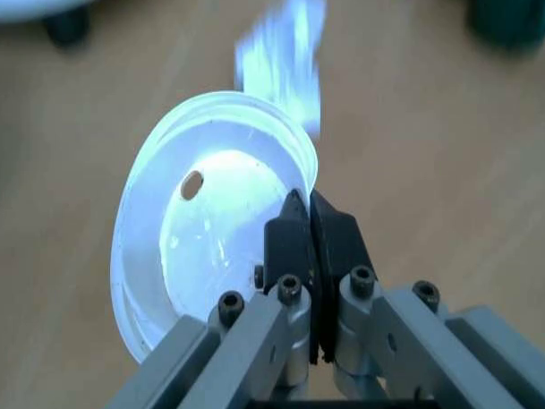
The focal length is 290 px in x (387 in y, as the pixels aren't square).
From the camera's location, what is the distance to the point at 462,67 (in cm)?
40.9

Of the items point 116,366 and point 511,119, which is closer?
point 116,366

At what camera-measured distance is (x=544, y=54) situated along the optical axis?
41.2 centimetres

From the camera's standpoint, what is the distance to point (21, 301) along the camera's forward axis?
0.293 meters

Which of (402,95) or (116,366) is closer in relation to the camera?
(116,366)

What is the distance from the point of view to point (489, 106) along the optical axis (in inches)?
14.81

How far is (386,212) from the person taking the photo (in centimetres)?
31.8

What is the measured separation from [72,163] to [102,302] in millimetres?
159

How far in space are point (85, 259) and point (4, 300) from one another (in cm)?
8.1

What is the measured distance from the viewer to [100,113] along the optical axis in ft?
1.315

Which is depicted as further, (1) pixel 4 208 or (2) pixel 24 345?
(1) pixel 4 208

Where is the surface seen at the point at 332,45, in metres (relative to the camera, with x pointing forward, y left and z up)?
(0.442, -0.092, 0.183)

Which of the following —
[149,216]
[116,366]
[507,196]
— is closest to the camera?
[149,216]

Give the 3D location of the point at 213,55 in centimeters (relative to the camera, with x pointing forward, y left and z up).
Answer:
(44.2, 9.0, 17.0)

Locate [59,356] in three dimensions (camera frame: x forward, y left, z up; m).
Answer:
(0.269, 0.200, -0.107)

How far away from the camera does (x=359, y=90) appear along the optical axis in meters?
0.397

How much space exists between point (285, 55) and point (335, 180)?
12.5 centimetres

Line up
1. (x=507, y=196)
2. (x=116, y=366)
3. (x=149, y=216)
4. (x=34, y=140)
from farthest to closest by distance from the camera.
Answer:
1. (x=34, y=140)
2. (x=507, y=196)
3. (x=116, y=366)
4. (x=149, y=216)

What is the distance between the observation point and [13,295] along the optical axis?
0.970 ft

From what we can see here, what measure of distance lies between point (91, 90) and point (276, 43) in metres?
0.279

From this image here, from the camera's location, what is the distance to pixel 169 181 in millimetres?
175

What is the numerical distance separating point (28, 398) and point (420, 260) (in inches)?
14.98

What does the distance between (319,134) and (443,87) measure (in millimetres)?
186
